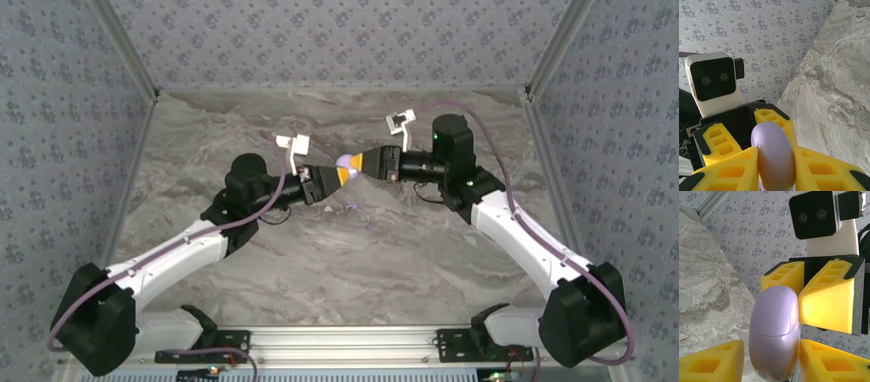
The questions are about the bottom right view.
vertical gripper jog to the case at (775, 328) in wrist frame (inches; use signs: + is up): 1.1
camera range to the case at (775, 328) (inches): 2.6
